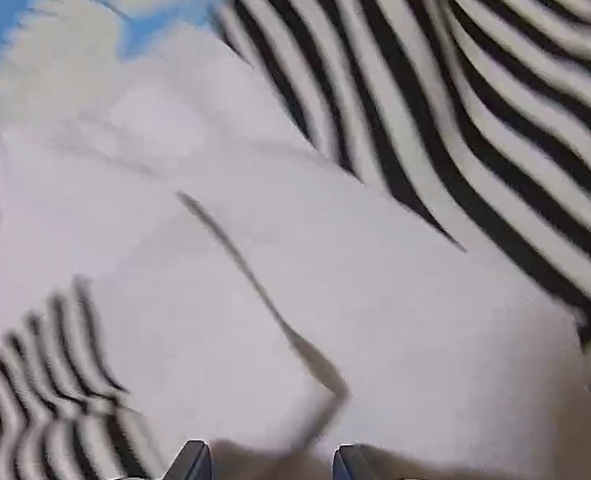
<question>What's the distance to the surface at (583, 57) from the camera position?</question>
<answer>0.177 meters</answer>
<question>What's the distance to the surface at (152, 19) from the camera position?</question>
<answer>0.287 meters</answer>
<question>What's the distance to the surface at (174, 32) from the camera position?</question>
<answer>0.272 meters</answer>
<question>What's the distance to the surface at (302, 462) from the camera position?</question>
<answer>0.146 meters</answer>
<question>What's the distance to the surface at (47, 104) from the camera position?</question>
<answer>0.304 meters</answer>
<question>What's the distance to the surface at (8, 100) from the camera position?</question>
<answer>0.331 meters</answer>
